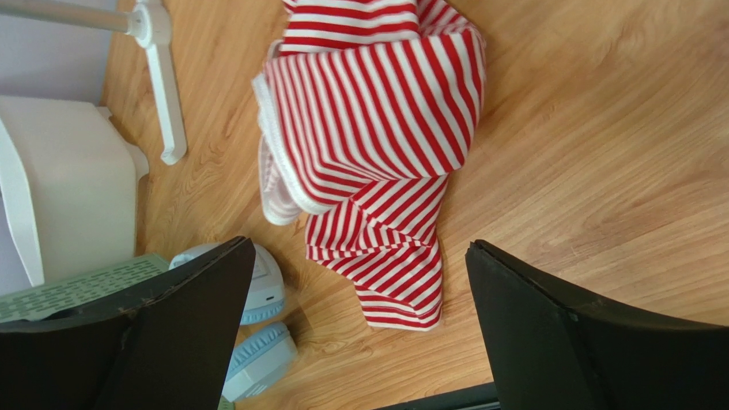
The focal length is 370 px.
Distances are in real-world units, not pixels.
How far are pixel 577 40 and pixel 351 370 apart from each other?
35.4 cm

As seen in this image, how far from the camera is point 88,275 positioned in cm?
61.7

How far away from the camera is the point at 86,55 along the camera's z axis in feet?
2.15

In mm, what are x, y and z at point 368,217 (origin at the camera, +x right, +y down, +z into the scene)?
(3, 9, 271)

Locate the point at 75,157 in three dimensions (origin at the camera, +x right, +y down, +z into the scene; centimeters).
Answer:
(-44.2, -7.3, 55.6)

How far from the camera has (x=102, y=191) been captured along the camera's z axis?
592mm

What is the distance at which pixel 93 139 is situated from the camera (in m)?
0.61

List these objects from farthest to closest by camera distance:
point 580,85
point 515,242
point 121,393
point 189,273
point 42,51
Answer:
point 42,51 > point 515,242 > point 580,85 > point 189,273 > point 121,393

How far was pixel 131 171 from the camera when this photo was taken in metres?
0.62

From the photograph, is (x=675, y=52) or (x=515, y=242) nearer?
(x=675, y=52)

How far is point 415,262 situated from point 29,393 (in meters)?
0.25

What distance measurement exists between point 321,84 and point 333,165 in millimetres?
50

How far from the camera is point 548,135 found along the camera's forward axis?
22.9 centimetres

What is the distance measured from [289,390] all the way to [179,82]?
44.5 cm

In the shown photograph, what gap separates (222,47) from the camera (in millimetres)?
426

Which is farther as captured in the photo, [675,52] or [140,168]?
[140,168]

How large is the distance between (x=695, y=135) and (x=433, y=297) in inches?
7.30

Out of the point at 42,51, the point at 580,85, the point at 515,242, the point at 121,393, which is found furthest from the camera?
the point at 42,51

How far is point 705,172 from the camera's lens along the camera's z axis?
18.7cm

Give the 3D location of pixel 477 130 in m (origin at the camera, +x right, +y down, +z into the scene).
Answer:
(0.078, -0.051, 0.256)

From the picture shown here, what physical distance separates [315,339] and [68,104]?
64.0cm

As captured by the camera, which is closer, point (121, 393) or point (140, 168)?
point (121, 393)

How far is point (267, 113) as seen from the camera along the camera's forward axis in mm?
265
